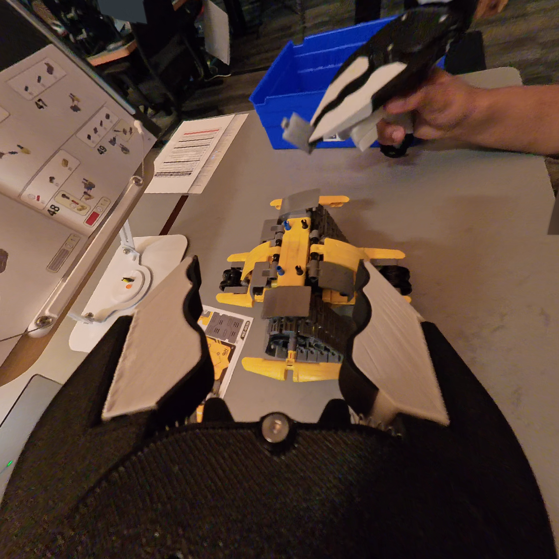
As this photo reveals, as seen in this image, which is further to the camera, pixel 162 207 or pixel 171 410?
pixel 162 207

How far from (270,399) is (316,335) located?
12.9 cm

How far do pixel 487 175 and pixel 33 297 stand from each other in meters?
0.564

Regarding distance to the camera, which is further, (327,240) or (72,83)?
(72,83)

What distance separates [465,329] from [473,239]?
0.390 feet

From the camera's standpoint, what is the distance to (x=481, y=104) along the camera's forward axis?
280 mm

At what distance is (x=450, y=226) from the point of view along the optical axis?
0.308 m

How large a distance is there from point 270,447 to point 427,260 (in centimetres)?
31.5

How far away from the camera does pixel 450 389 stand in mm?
64

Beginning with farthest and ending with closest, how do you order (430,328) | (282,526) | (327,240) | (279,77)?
(279,77)
(327,240)
(430,328)
(282,526)

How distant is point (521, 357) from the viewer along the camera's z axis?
22.5 cm

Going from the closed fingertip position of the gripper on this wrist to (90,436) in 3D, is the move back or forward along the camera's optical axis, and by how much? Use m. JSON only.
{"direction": "back", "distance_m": 0.099}

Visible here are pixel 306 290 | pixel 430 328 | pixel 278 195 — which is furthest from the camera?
pixel 278 195

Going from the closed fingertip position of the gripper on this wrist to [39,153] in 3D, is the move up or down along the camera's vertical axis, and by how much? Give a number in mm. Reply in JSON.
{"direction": "up", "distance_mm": 111}

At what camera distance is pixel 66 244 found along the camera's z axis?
24.7 centimetres

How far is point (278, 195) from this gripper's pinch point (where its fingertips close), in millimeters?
309

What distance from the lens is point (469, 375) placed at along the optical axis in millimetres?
68

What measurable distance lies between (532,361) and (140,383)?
32.3 centimetres

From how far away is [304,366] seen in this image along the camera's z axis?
7.40 inches

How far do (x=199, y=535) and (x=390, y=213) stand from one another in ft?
1.242

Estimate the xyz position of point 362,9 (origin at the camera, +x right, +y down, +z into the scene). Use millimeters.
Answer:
(426, -1378, 1198)

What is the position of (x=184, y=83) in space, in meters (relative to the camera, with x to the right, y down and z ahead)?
(-0.724, -1.499, 1.791)

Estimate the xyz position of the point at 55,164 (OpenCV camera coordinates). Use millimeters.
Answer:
(-231, -119, 241)

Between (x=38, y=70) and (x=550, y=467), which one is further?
(x=38, y=70)

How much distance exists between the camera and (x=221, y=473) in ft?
0.148

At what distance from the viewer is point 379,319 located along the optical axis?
8.7 centimetres

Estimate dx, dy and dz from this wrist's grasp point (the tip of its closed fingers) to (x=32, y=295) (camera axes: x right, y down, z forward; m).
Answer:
(-0.238, 0.029, 0.073)
